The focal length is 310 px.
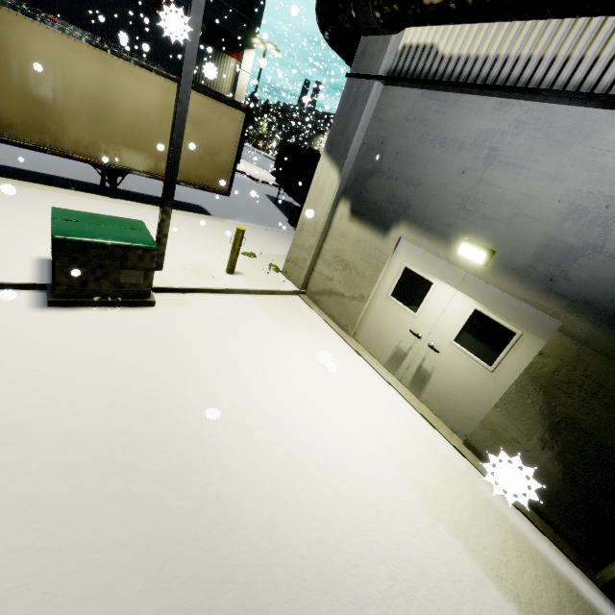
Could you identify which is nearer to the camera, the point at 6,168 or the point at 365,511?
the point at 365,511

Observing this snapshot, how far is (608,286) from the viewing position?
383 cm

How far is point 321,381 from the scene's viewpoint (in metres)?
5.38

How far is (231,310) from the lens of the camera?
6383mm

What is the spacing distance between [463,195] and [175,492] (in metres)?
5.79

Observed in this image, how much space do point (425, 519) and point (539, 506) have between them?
2004mm

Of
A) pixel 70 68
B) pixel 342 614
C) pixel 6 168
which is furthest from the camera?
pixel 6 168

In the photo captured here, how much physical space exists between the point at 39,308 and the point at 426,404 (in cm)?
658

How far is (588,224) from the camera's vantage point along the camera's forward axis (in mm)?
3963

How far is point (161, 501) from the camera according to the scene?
9.66 ft

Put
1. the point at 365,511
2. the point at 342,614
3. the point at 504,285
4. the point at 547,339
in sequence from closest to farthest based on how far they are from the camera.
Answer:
the point at 342,614 → the point at 365,511 → the point at 547,339 → the point at 504,285

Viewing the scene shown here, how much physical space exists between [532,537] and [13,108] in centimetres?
1269

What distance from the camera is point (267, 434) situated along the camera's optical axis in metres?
4.03

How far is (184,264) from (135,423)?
439 cm

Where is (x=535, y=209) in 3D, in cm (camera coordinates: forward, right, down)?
(439, 326, -139)

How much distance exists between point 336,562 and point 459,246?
4746 millimetres

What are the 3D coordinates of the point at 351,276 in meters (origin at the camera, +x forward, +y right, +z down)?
(7.08, 1.01, -0.72)

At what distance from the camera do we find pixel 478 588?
3271 millimetres

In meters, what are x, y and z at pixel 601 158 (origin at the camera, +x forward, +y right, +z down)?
(3.87, 3.69, -1.88)

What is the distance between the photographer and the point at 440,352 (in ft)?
18.3

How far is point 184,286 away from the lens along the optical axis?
6.27 meters

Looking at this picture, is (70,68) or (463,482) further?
(70,68)

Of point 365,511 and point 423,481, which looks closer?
point 365,511
